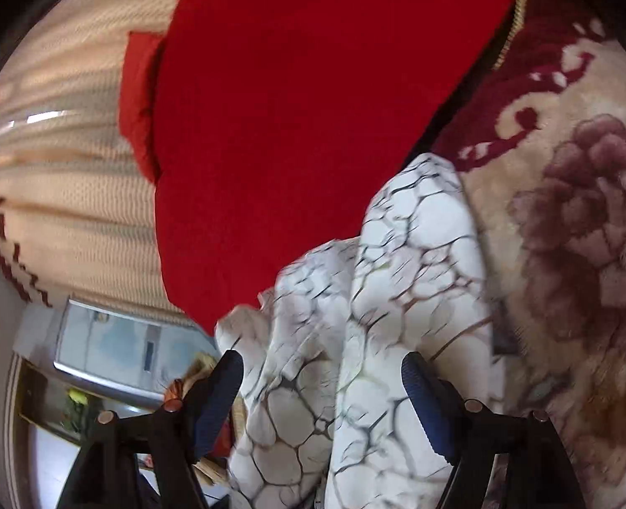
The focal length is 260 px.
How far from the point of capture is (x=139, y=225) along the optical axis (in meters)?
0.854

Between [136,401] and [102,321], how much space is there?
517mm

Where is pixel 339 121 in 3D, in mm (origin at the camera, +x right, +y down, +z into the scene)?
(26, -135, 234)

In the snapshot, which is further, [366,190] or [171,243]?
[171,243]

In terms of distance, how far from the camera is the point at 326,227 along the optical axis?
0.318 meters

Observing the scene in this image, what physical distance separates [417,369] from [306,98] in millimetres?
265

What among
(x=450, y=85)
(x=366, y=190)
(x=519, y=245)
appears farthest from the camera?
(x=366, y=190)

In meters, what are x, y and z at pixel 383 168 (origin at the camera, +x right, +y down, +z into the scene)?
(0.067, -0.085, 0.235)

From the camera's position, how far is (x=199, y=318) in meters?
0.852

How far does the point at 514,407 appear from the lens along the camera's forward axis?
0.076 meters

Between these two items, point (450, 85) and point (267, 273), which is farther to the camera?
point (267, 273)

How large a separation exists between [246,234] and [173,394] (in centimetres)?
85.9

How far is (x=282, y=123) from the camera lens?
0.274m

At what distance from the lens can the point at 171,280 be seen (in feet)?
2.627

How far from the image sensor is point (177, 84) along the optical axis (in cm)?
31.1

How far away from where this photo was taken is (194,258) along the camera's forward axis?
1.973 ft

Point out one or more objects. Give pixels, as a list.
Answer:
- cream striped curtain (64, 190)
- window (118, 348)
- garment (398, 282)

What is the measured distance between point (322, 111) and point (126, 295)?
4.746 feet
